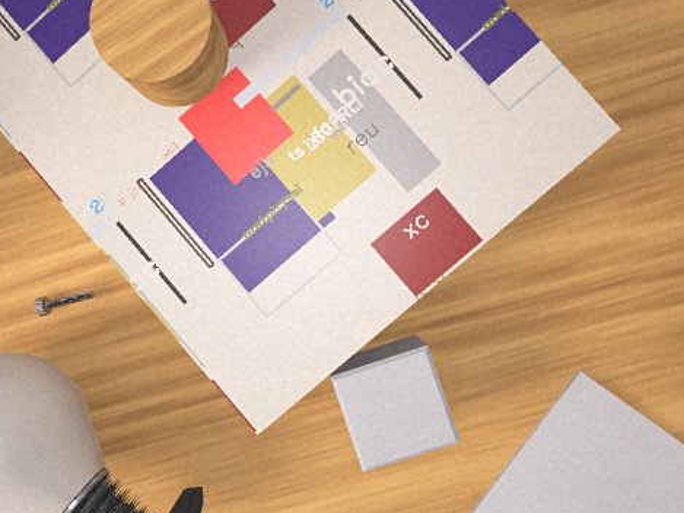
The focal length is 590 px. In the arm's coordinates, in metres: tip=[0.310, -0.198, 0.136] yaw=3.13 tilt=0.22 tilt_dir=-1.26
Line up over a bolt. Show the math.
Bolt: at (47, 303)
Spot straight below the gripper: (413, 429)
Gap right in the picture ~ -0.131 m
Gap up in the picture ~ 0.032 m
Picture right, in the arm's axes = (cos(yaw), sin(yaw)) = (cos(3.13), sin(3.13)) = (-1.000, 0.012)
Picture up, in the arm's axes = (-sin(yaw), cos(yaw)) = (-0.012, -1.000)
Move = gap right * picture right + gap up * picture up = -0.131 * (-1.000, 0.012) + 0.032 * (-0.012, -1.000) = (0.131, -0.034) m
Goal = tip + move = (0.310, -0.198) + (0.131, -0.034) = (0.441, -0.232) m
Distance to move = sqrt(0.131**2 + (-0.034)**2) = 0.135 m
Already lined up (within 0.02 m)? 0.135 >= 0.02, so no
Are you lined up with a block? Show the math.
Block: at (394, 402)
Spot straight below the gripper: (413, 429)
Gap right in the picture ~ -0.006 m
Gap up in the picture ~ 0.008 m
Picture right, in the arm's axes = (cos(yaw), sin(yaw)) = (cos(3.13), sin(3.13)) = (-1.000, 0.012)
Picture up, in the arm's axes = (-sin(yaw), cos(yaw)) = (-0.012, -1.000)
Move = gap right * picture right + gap up * picture up = -0.006 * (-1.000, 0.012) + 0.008 * (-0.012, -1.000) = (0.006, -0.008) m
Goal = tip + move = (0.310, -0.198) + (0.006, -0.008) = (0.316, -0.206) m
Distance to move = sqrt(0.006**2 + (-0.008)**2) = 0.010 m
Lined up (within 0.02 m)? 0.010 < 0.02, so yes
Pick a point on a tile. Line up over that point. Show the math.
Tile: at (600, 502)
Spot straight below the gripper: (413, 429)
Gap right in the picture ~ 0.069 m
Gap up in the picture ~ -0.030 m
Picture right, in the arm's axes = (cos(yaw), sin(yaw)) = (cos(3.13), sin(3.13)) = (-1.000, 0.012)
Picture up, in the arm's axes = (-sin(yaw), cos(yaw)) = (-0.012, -1.000)
Move = gap right * picture right + gap up * picture up = 0.069 * (-1.000, 0.012) + (-0.030) * (-0.012, -1.000) = (-0.069, 0.031) m
Goal = tip + move = (0.310, -0.198) + (-0.069, 0.031) = (0.241, -0.167) m
Distance to move = sqrt((-0.069)**2 + 0.031**2) = 0.076 m
Already lined up (within 0.02 m)? 0.076 >= 0.02, so no
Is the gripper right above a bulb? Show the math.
Bulb: at (21, 456)
Spot straight below the gripper: (413, 429)
Gap right in the picture ~ -0.117 m
Gap up in the picture ~ -0.009 m
Picture right, in the arm's axes = (cos(yaw), sin(yaw)) = (cos(3.13), sin(3.13)) = (-1.000, 0.012)
Picture up, in the arm's axes = (-sin(yaw), cos(yaw)) = (-0.012, -1.000)
Move = gap right * picture right + gap up * picture up = -0.117 * (-1.000, 0.012) + (-0.009) * (-0.012, -1.000) = (0.117, 0.008) m
Goal = tip + move = (0.310, -0.198) + (0.117, 0.008) = (0.427, -0.190) m
Distance to move = sqrt(0.117**2 + 0.008**2) = 0.117 m
Lined up (within 0.02 m)? 0.117 >= 0.02, so no
